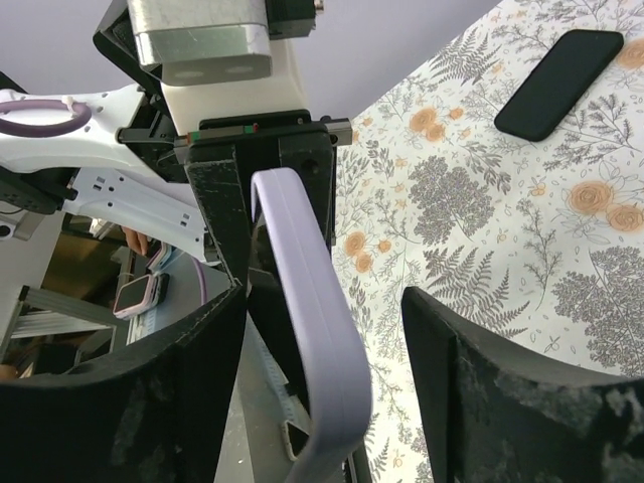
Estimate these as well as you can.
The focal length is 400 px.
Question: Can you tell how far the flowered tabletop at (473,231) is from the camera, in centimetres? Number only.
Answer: 47.7

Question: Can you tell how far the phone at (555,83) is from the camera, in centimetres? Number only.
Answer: 47.3

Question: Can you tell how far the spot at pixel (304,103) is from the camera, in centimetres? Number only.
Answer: 17.5

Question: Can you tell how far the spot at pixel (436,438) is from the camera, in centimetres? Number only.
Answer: 10.6

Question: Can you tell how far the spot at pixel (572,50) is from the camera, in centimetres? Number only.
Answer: 47.7

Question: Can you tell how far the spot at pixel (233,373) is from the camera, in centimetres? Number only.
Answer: 13.3

